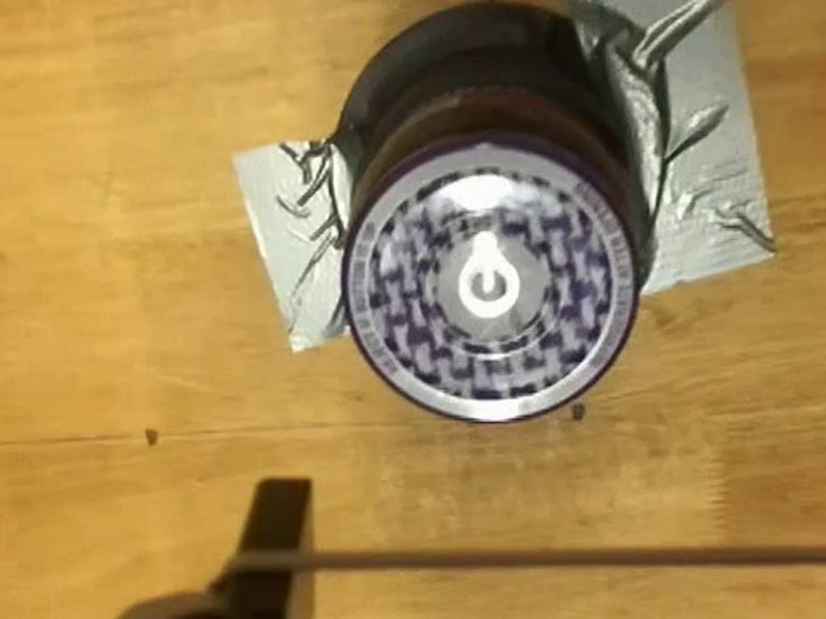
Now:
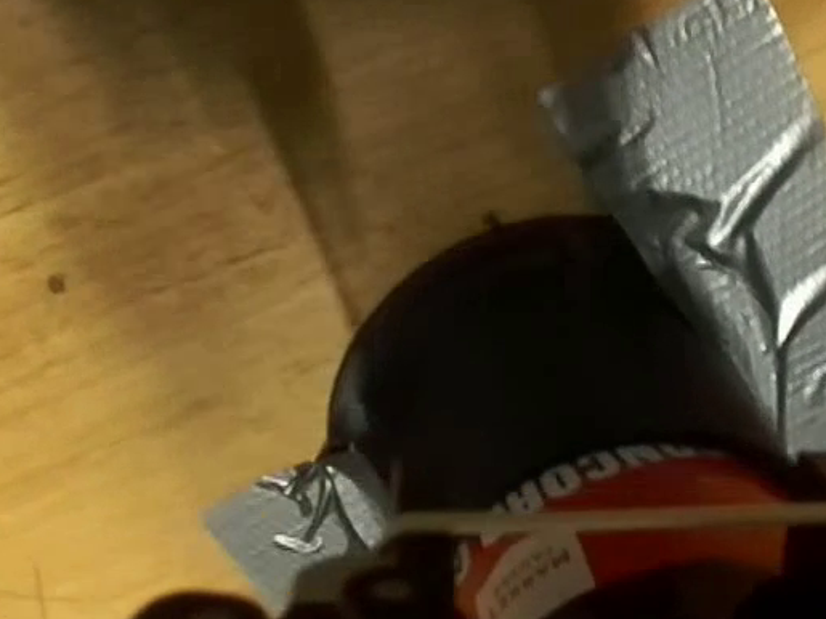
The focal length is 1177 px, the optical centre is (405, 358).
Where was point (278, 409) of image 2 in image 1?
[309, 92]
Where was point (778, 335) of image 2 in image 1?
[667, 149]
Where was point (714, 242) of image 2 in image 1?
[636, 58]
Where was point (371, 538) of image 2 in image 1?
[344, 217]
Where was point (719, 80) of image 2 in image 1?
out of view
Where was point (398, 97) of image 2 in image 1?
out of view
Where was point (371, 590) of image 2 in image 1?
on the gripper
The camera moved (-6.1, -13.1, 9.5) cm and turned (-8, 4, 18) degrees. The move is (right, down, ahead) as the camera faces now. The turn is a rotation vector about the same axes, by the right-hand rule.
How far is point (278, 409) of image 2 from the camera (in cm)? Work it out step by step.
Match in image 1: (309, 92)
Lens distortion: small
Corrected for the turn = (309, 92) rotated by (8, -4, -18) degrees = (113, -30)
Parallax in y = -30 - 409 = -439 px
Pixels from centre = -30 - 358 = -388 px
Depth = (focal length * move down - pixels from centre * move ahead) / parallax = (1177 * (-13.1) - (-388) * 9.5) / (-439) = (-15418.7 - (-3686)) / (-439) = -11732.7 / (-439) = 26.7 cm
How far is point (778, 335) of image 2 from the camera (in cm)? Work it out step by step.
Match in image 1: (667, 149)
Lens distortion: small
Corrected for the turn = (667, 149) rotated by (8, -4, -18) degrees = (486, -81)
Parallax in y = -81 - 335 = -416 px
Pixels from centre = -81 - 358 = -439 px
Depth = (focal length * move down - pixels from centre * move ahead) / parallax = (1177 * (-13.1) - (-439) * 9.5) / (-416) = (-15418.7 - (-4170.5)) / (-416) = -11248.2 / (-416) = 27.0 cm
